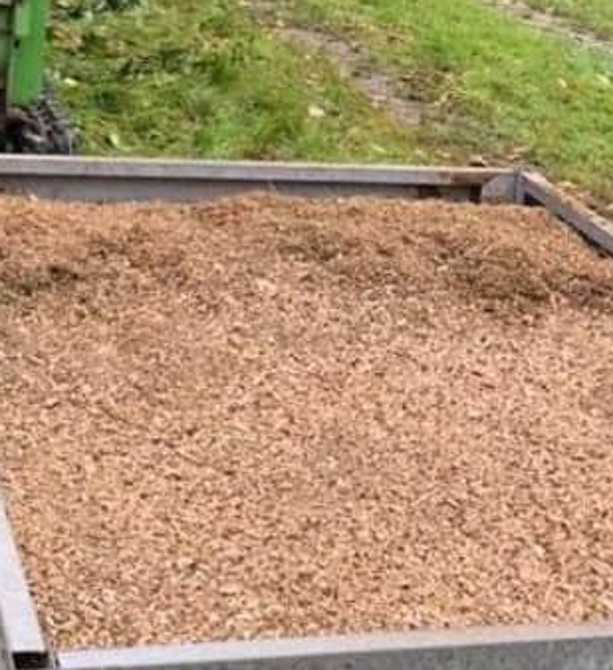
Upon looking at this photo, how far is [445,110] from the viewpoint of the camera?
8.54 m

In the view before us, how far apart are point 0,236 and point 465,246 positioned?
889 millimetres

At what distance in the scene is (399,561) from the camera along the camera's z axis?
2.51 meters

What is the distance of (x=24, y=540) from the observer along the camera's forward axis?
2452 millimetres

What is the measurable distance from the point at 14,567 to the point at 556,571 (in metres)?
0.73

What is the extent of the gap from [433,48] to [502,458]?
22.3ft

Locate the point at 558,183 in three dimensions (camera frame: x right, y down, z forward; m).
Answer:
(0.94, -0.57, 7.37)

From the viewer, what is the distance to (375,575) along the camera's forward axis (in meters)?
2.45

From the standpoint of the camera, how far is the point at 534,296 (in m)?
3.70

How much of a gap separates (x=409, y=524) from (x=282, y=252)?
125 centimetres

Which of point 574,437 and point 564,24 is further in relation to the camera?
point 564,24

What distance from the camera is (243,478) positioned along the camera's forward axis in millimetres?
2748

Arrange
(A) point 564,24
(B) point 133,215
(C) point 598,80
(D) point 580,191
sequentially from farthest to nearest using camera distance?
(A) point 564,24 > (C) point 598,80 > (D) point 580,191 > (B) point 133,215

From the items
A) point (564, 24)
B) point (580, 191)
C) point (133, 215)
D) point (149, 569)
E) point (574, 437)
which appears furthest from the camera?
point (564, 24)

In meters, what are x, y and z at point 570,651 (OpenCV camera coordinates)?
(0.28, 0.33, 2.05)

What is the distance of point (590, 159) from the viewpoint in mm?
7770

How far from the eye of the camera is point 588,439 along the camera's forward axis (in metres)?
3.01

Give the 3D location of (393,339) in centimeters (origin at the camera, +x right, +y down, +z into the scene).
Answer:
(15, 1, 346)

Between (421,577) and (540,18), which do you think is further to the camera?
(540,18)

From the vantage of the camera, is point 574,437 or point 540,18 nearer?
point 574,437

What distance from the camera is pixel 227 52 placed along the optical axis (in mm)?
8675

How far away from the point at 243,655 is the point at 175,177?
7.77 feet

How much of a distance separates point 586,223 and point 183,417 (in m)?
1.36
